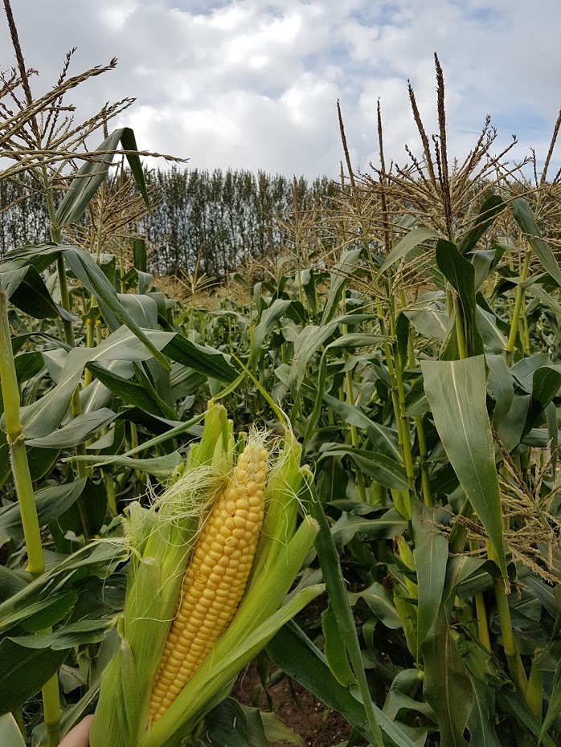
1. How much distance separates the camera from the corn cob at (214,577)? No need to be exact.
38 centimetres.
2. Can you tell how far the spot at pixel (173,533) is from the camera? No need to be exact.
39 centimetres.
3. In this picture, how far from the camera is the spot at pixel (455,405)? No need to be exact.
45 centimetres.
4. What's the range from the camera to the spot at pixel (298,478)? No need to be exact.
37 centimetres.
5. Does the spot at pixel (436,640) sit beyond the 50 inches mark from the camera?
No.
